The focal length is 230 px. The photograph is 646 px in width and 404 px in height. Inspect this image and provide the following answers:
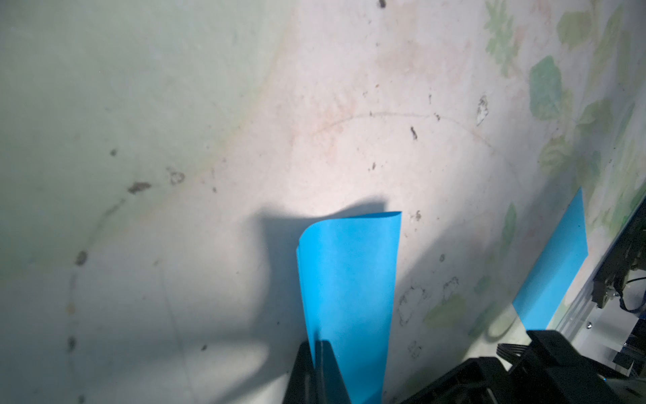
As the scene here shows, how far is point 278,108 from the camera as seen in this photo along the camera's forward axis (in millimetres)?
68

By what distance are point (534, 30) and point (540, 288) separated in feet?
0.684

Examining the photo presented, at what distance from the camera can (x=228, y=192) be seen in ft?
0.221

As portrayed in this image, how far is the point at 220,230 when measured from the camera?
0.225 ft

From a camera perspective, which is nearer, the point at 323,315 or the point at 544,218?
the point at 323,315

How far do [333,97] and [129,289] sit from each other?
0.080 metres

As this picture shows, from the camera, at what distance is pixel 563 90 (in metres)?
0.144

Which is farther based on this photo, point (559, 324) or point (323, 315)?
point (559, 324)

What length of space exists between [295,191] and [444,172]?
0.078 meters

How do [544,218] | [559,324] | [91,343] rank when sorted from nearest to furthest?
[91,343] → [544,218] → [559,324]

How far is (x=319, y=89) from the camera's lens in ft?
0.238

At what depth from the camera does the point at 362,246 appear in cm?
9.4

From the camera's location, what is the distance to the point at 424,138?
9.9 centimetres

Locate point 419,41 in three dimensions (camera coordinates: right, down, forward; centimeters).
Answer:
(3.9, -6.2, 8.6)

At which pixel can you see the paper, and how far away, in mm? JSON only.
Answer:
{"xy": [349, 297], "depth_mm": 97}

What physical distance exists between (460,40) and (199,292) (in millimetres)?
136

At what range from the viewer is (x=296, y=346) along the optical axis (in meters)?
0.092

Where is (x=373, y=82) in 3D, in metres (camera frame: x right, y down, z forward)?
(0.021, -0.045, 0.081)
